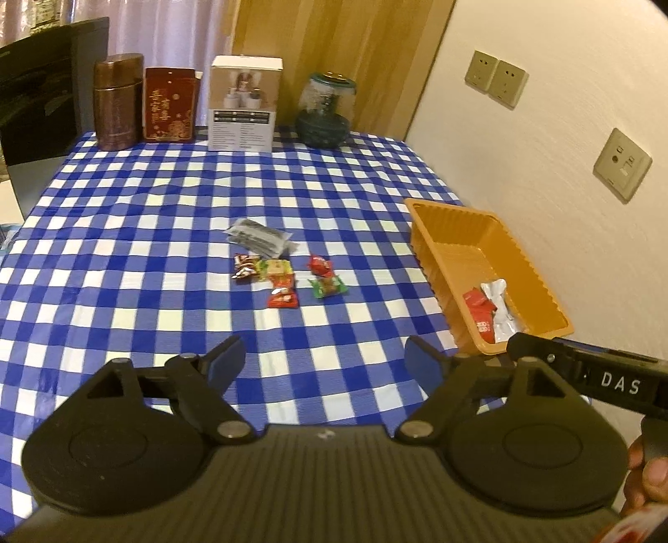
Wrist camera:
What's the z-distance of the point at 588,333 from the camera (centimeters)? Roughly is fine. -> ~37 centimeters
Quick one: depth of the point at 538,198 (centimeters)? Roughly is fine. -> ~47 centimeters
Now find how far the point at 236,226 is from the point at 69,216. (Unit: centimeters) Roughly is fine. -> ~29 centimeters
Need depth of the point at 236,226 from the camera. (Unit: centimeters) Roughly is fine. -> ~42 centimeters
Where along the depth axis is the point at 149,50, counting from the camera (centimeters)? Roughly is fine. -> ~106 centimeters
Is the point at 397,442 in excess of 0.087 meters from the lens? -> No
